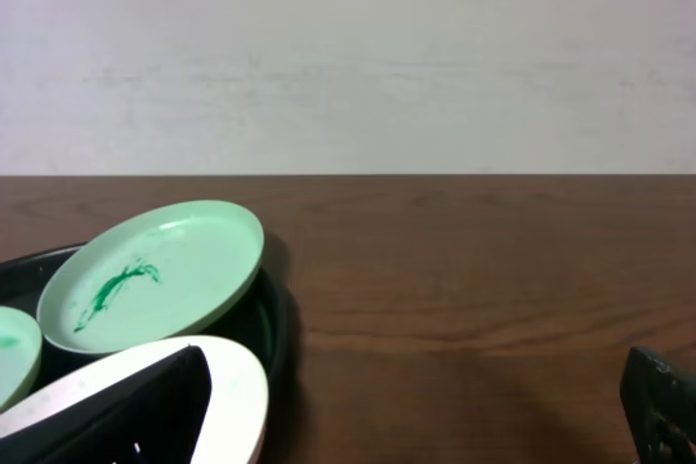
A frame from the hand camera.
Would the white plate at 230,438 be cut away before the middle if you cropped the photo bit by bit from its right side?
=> No.
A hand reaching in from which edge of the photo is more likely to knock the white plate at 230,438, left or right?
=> Left.
